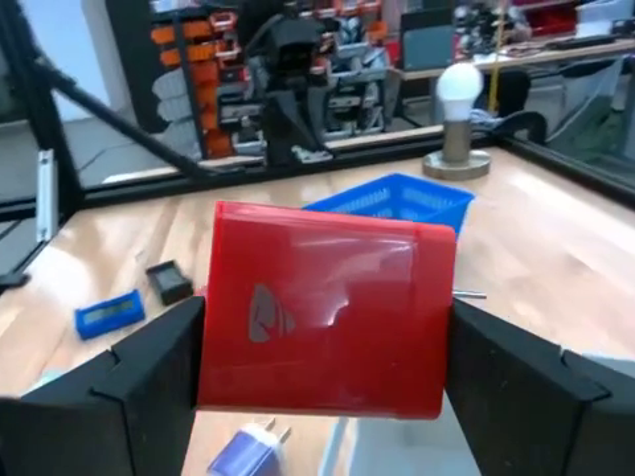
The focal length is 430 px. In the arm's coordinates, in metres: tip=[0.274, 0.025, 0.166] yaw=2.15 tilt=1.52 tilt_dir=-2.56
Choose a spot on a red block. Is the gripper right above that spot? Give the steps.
Red block: pixel (328, 325)
Going straight down, the gripper lands: below the picture
Error right in the picture ≈ 0.001 m
Error up in the picture ≈ -0.020 m, after correcting for the viewing angle (in raw pixels, the point is above the landing spot)
Picture right, in the arm's axes = (cos(yaw), sin(yaw)) = (cos(2.15), sin(2.15)) = (-0.547, 0.837)
Picture up, in the arm's axes = (-sin(yaw), cos(yaw)) = (-0.837, -0.547)
Move = error right · picture right + error up · picture up = 0.001 · (-0.547, 0.837) + (-0.020) · (-0.837, -0.547) = (0.016, 0.012) m
Target = tip + move = (0.274, 0.025) + (0.016, 0.012) = (0.290, 0.037) m
Distance to move = √(0.016² + 0.012²) = 0.02000 m
Lined up (within 0.02 m)? 0.02000 ≥ 0.02, so no
